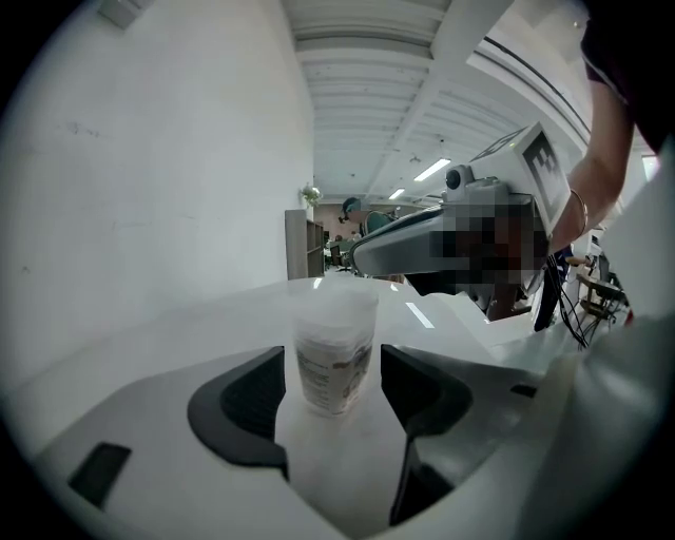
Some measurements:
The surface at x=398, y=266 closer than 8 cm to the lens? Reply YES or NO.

NO

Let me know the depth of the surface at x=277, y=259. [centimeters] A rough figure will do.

86 cm

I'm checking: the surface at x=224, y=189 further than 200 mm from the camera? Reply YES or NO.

YES

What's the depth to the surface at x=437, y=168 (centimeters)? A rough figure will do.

245 cm

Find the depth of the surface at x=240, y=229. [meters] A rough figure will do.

0.51 m

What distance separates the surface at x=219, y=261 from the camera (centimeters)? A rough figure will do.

41 cm

